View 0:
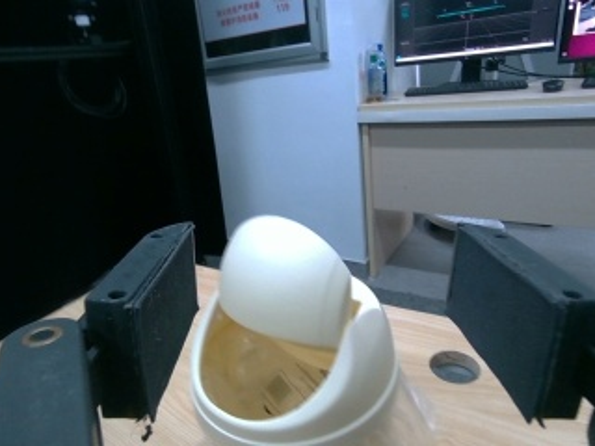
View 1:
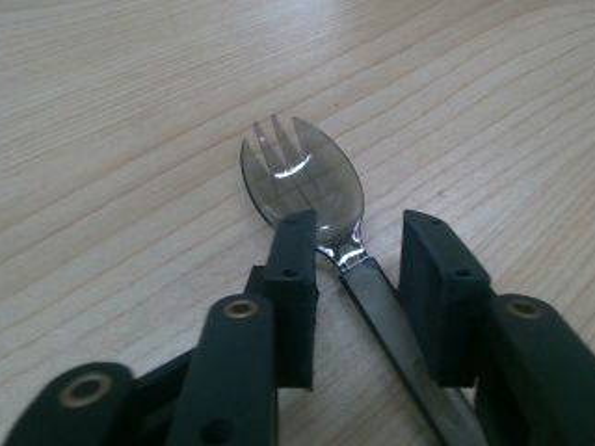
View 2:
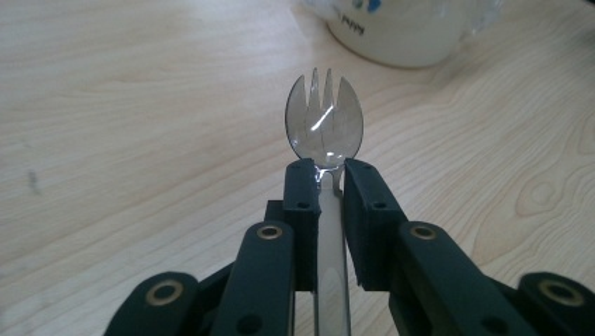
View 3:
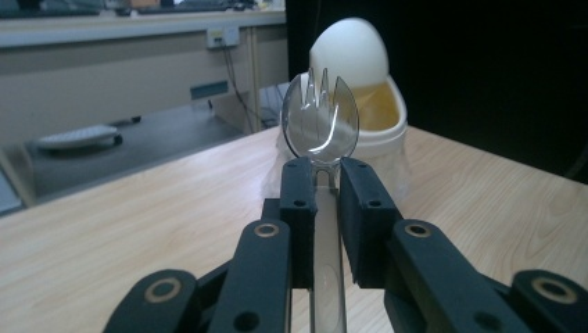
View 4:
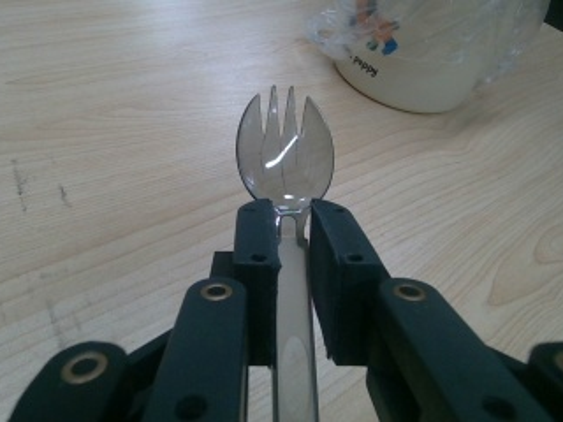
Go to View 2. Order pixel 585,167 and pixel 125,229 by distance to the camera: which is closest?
pixel 125,229
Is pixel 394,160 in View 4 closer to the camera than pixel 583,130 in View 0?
yes
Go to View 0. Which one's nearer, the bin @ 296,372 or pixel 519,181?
the bin @ 296,372
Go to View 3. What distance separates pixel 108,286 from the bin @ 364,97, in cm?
32.1 cm
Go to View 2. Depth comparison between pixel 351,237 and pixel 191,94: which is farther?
pixel 191,94
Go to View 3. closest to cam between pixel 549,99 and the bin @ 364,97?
the bin @ 364,97
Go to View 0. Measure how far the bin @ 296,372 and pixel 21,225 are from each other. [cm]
146.9 cm
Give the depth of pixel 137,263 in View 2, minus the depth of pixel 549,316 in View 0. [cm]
7.8 cm
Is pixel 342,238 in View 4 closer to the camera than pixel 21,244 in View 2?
yes
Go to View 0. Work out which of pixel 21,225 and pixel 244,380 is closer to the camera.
pixel 244,380
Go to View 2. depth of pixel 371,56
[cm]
26.3 cm
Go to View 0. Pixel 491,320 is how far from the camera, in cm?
8.7 cm
